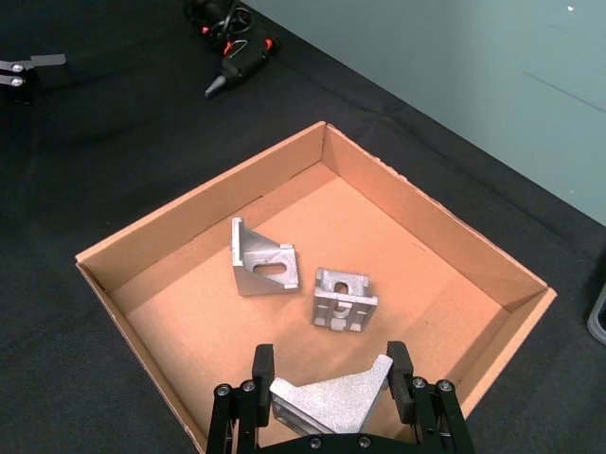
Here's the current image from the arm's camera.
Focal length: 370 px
What is the distance between pixel (311, 130) and the silver angle iron at (331, 400), measured point to point? Tell me briefly.
I get 21.2 cm.

From this vantage point, how far off is the silver angle iron at (331, 400)? Tell me briefly.
Somewhere near 13.3 cm.

how far away is pixel (61, 290) from the camera in this shot
Tell me briefly.
It's about 24.1 cm away.

distance from camera to pixel (574, 392)? Tell me briefly.
Around 22.8 cm.

